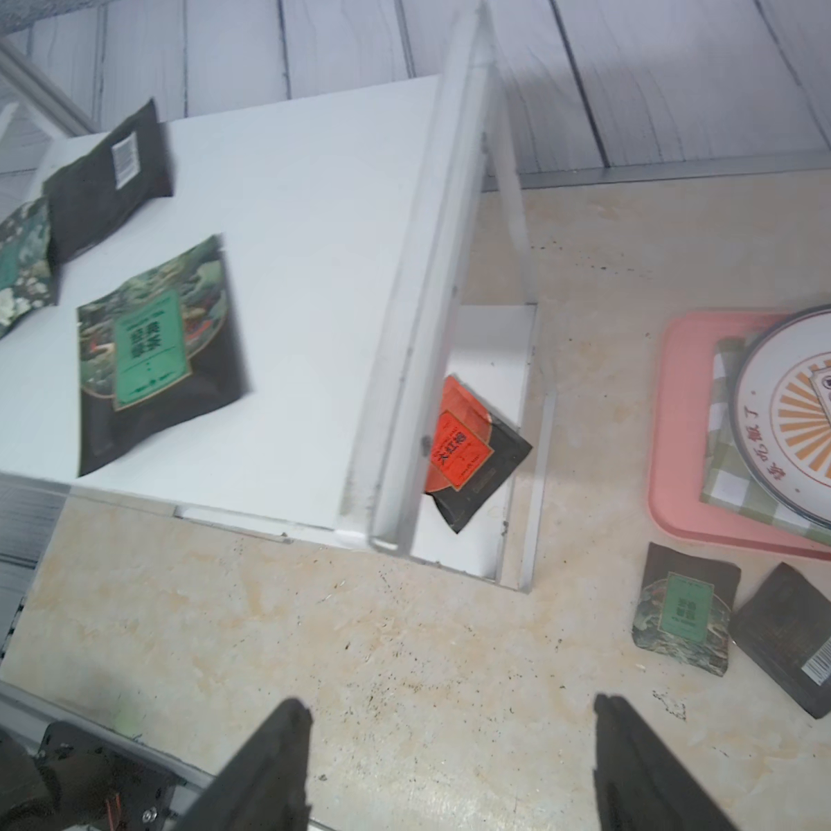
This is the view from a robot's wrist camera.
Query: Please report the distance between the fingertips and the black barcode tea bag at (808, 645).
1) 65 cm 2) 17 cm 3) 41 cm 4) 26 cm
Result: 3) 41 cm
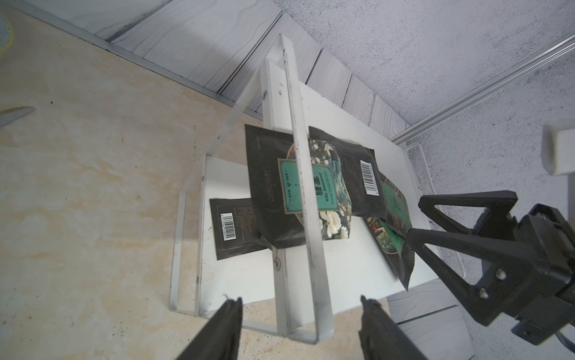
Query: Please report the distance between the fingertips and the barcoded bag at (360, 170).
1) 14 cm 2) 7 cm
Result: 1) 14 cm
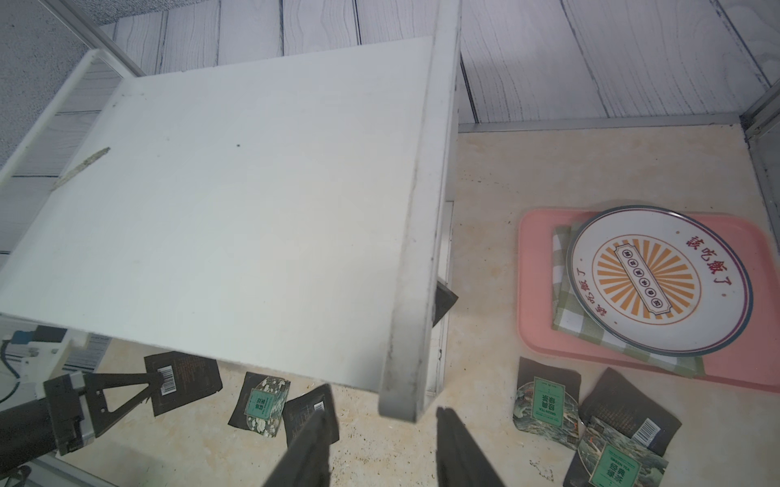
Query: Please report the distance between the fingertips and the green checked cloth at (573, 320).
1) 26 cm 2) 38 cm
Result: 2) 38 cm
